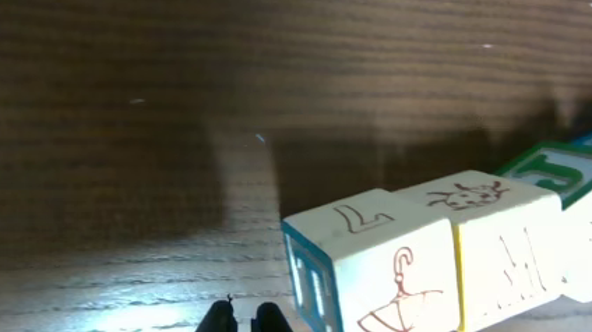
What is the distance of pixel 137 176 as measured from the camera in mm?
105

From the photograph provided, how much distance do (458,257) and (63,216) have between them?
0.092 meters

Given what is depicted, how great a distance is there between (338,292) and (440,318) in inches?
1.08

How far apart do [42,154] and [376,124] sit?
8.6cm

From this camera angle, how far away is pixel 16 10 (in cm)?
8.8

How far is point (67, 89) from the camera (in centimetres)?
9.5

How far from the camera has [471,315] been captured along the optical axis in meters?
0.112

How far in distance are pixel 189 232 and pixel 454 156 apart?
0.270 ft

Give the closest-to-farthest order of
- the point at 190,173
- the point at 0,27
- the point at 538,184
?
the point at 0,27 → the point at 190,173 → the point at 538,184

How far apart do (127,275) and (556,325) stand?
0.155m

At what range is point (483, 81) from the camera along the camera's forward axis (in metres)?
0.142

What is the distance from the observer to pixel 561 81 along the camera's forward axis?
0.155m

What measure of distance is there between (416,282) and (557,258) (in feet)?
0.138

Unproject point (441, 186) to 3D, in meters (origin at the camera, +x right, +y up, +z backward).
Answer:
(0.040, -0.006, -0.132)

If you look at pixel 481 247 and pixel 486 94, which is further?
pixel 486 94

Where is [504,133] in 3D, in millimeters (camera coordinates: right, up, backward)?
(64, 10, -149)

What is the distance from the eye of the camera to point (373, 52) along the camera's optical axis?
125mm

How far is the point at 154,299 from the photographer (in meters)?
0.111

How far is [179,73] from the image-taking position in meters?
0.105

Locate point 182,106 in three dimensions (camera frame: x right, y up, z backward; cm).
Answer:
(-2.7, 1.4, -10.6)

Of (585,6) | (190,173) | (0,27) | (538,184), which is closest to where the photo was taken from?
(0,27)

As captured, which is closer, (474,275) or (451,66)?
(474,275)

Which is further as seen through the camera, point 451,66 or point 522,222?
point 451,66
